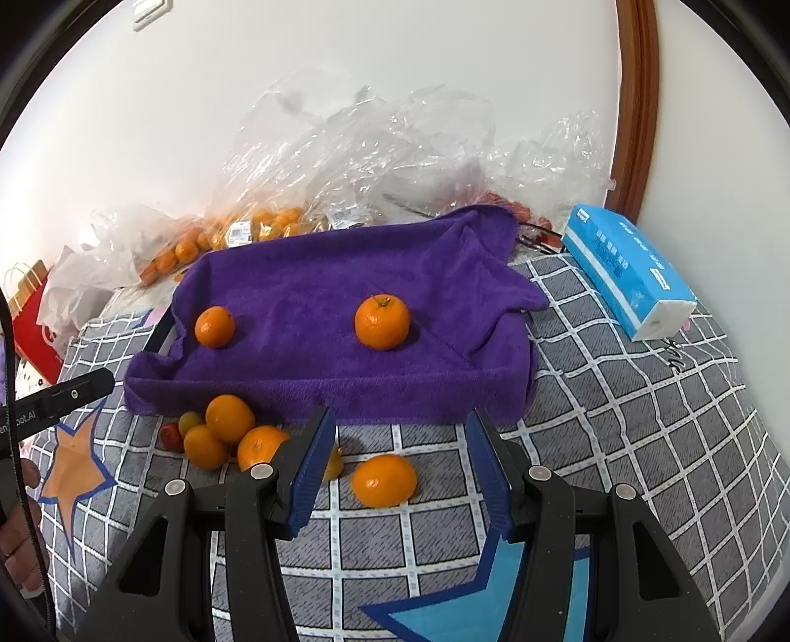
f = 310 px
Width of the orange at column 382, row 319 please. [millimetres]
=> 41mm
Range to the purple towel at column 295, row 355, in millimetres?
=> 242mm
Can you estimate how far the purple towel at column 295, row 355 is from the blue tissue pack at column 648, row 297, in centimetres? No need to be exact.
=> 30cm
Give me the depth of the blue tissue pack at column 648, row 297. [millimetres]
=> 189mm
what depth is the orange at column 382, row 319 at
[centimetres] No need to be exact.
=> 22cm
